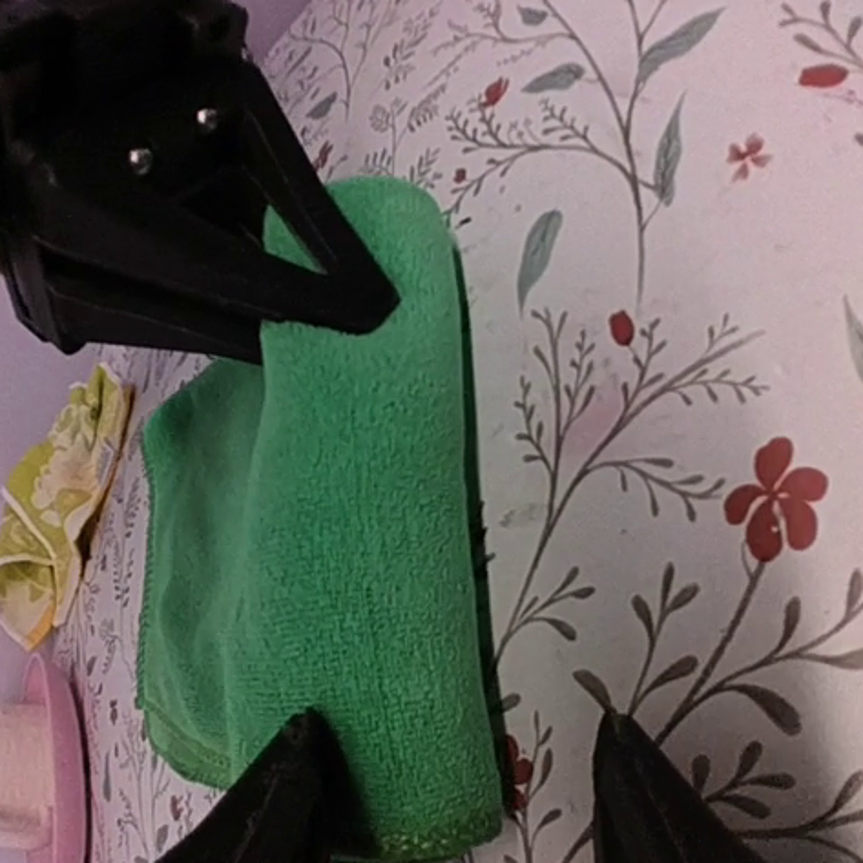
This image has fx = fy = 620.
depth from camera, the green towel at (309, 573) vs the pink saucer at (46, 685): closer
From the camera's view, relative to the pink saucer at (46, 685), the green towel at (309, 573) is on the right.
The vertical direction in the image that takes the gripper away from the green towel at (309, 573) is down.
